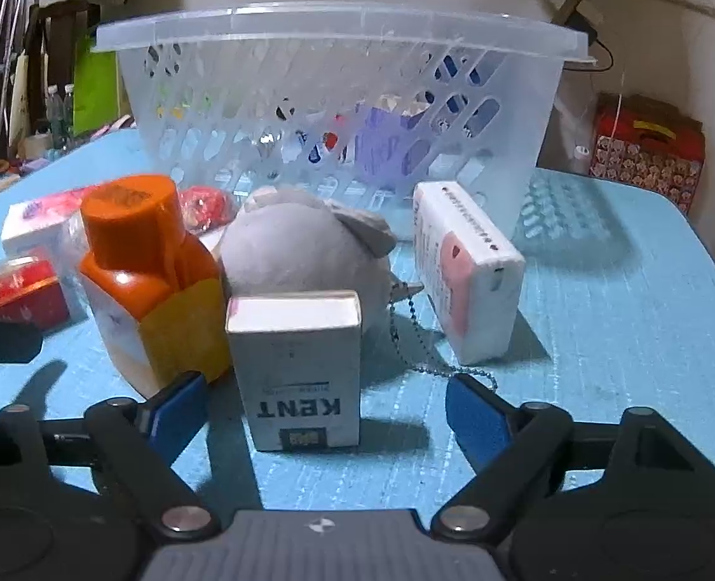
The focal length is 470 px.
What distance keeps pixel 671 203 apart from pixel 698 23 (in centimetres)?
69.7

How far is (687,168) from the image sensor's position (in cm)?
77.8

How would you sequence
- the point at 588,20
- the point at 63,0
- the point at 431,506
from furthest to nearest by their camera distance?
the point at 63,0 > the point at 588,20 > the point at 431,506

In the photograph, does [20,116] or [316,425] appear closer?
[316,425]

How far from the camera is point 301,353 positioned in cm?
12.3

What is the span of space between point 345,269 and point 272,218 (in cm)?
2.8

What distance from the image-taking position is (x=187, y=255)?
138mm

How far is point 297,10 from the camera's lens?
183 mm

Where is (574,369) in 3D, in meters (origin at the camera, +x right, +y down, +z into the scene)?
(0.092, 0.034, 0.183)

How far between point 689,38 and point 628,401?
93.2 centimetres

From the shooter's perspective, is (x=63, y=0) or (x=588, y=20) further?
(x=63, y=0)

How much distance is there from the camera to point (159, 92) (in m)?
0.229

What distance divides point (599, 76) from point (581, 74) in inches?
1.47

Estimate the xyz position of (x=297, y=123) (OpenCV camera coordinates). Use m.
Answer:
(-0.030, -0.084, 0.228)

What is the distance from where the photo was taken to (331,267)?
145 mm

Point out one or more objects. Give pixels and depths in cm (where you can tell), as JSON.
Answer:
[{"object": "grey plush", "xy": [303, 246], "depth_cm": 14.5}, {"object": "white tissue pack", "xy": [465, 272], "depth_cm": 16.0}, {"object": "red box", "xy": [646, 148], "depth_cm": 79.6}, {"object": "clear plastic basket", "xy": [335, 110]}, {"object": "upright white KENT pack", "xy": [300, 370], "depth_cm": 12.6}, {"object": "orange bottle", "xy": [150, 275], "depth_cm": 13.1}]

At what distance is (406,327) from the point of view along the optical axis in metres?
0.204

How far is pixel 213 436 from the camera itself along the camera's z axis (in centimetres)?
15.1
